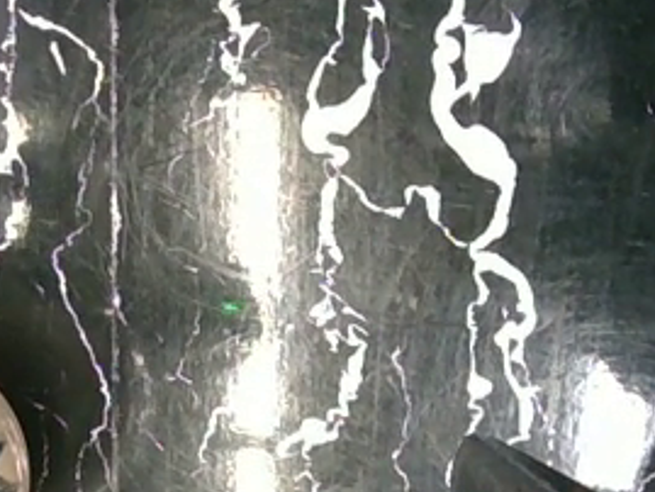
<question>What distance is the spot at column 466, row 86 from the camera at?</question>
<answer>0.288 meters</answer>
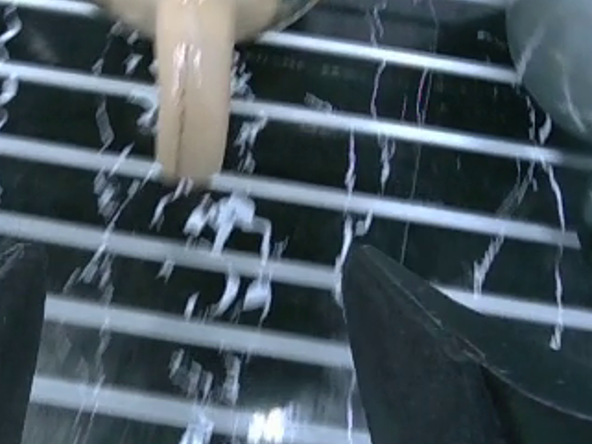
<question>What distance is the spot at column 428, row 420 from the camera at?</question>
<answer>0.100 meters</answer>
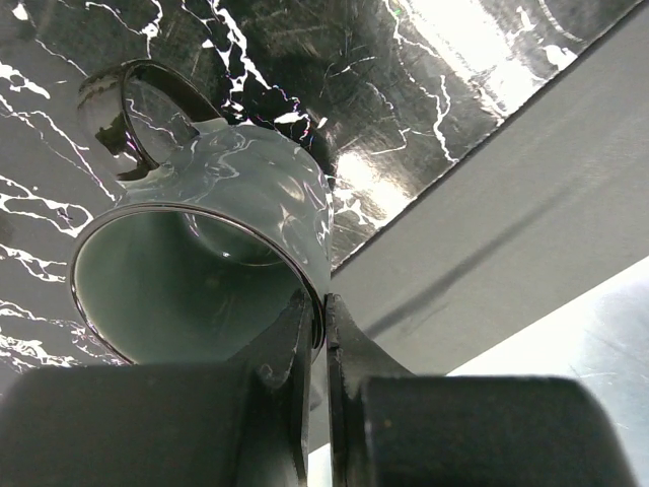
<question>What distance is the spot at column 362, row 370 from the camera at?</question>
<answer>0.073 meters</answer>
